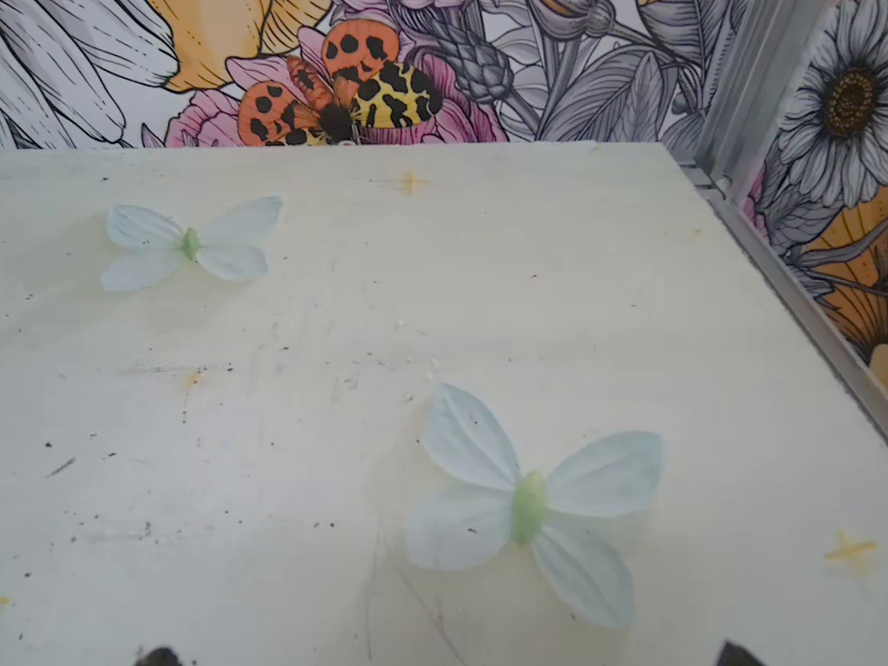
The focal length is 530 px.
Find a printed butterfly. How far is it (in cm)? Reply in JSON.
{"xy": [378, 93], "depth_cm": 40.0}
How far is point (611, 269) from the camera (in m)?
0.31
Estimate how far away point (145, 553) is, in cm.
19.4
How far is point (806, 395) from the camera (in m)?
0.26
